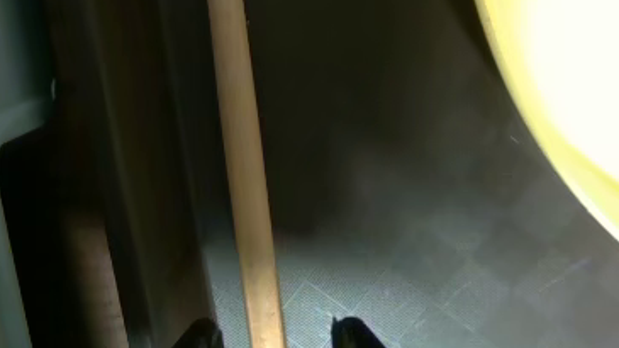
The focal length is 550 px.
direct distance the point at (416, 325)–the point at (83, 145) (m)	0.08
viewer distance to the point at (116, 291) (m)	0.11
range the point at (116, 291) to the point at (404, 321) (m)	0.06
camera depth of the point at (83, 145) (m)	0.10
